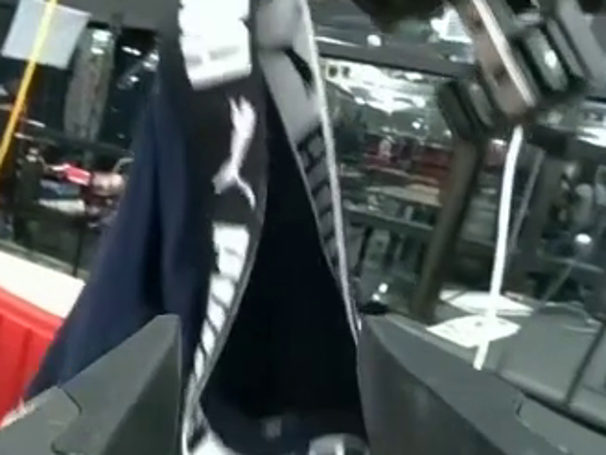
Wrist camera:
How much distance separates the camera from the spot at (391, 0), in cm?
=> 24.4 cm
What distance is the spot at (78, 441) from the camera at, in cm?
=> 5.9 cm
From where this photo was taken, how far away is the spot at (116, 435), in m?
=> 0.061 m
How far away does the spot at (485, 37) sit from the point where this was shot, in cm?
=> 24.0 cm
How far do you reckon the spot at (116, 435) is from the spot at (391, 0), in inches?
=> 8.7 in
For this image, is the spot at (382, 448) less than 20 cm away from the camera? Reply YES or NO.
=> YES
